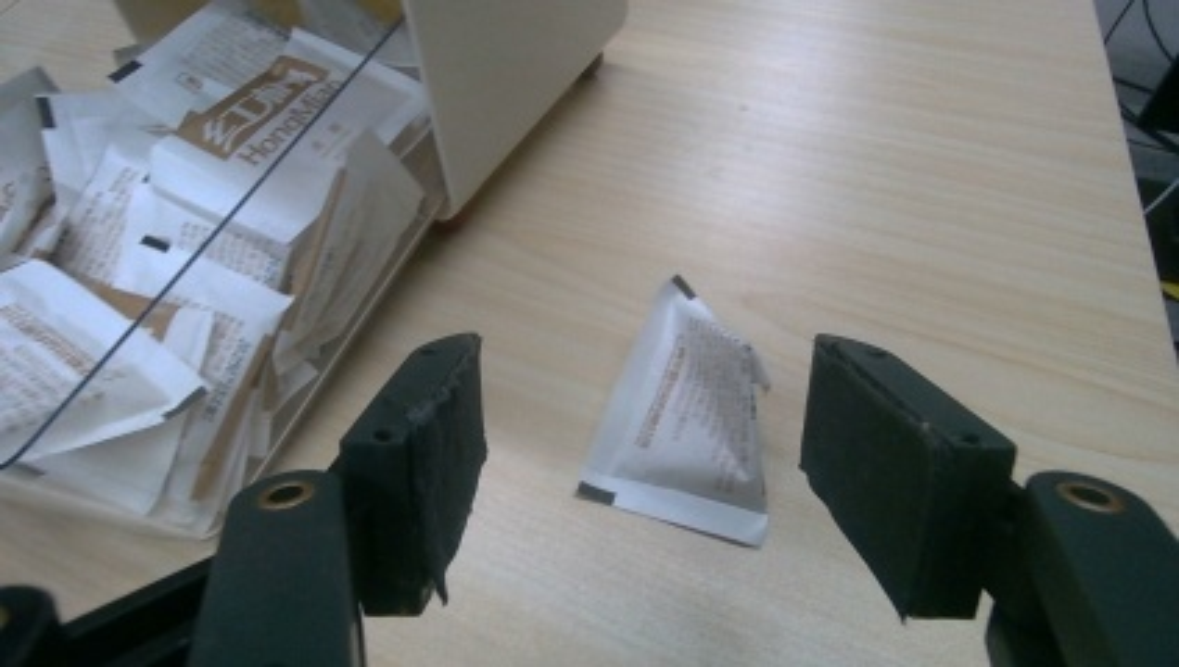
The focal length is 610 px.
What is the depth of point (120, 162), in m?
0.165
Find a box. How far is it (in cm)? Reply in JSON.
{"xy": [515, 70], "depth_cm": 20.6}
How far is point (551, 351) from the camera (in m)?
0.189
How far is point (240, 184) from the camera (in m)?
0.155
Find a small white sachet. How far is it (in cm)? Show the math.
Pixel: (688, 409)
Opposite edges: (669, 520), (725, 331)
Span in pixels = sqrt((725 - 669)^2 + (520 - 331)^2) = 197 px
True span: about 5.0 cm
Distance from the camera = focal length * true span / span in pixels = 610 * 5.0 / 197 = 15.5 cm
